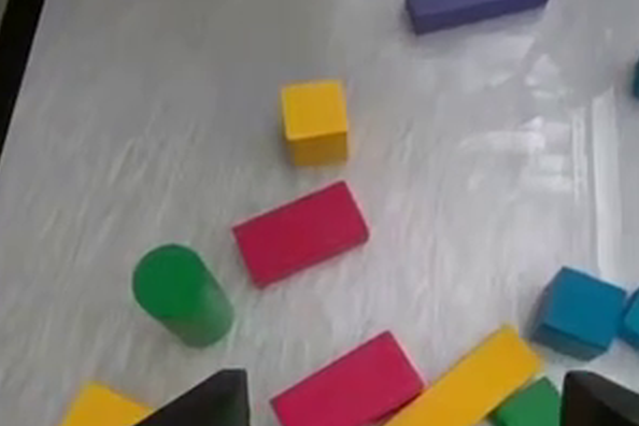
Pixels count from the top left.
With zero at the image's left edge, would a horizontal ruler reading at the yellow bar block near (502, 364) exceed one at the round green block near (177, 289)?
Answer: yes
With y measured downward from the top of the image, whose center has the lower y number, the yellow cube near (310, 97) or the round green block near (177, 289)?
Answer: the yellow cube
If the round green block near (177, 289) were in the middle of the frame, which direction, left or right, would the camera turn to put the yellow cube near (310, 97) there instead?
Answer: right
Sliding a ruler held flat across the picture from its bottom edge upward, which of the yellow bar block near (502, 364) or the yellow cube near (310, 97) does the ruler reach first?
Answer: the yellow bar block
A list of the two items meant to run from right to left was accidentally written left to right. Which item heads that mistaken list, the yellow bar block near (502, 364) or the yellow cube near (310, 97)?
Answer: the yellow cube
